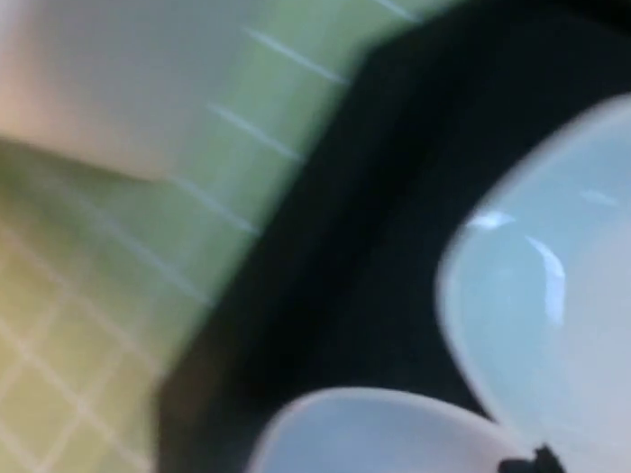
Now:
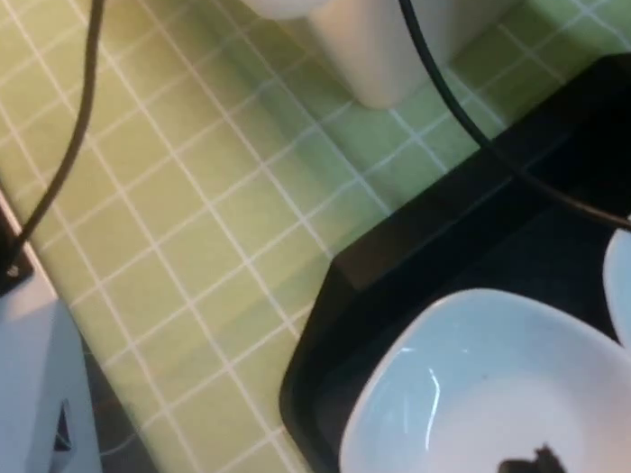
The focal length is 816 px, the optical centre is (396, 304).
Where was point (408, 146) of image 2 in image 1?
[205, 214]
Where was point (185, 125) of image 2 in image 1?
out of view
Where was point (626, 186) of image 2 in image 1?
[458, 192]
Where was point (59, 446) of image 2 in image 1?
out of view
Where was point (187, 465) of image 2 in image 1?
out of view
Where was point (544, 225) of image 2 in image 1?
[381, 269]
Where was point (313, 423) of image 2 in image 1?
out of view
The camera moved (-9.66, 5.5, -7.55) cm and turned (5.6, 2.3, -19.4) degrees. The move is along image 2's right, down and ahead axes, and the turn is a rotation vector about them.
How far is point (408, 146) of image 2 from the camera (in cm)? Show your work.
In image 1: (205, 214)
Lens distortion: small
With the camera's turn undone = (205, 214) rotated by (-5.6, -2.3, 19.4) degrees = (200, 228)
Disparity in x = 200 − 408 = -208 px
Pixels from centre = 200 − 396 = -196 px
Depth = (focal length × move right − pixels from centre × move ahead) / disparity = (816 × (-9.66) − (-196) × (-7.55)) / (-208) = (-7882.56 − 1479.8) / (-208) = -9362.36 / (-208) = 45.0 cm
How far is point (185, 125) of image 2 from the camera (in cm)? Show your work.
In image 1: out of view, so can't triangulate
Estimated depth ≈ 50.7 cm
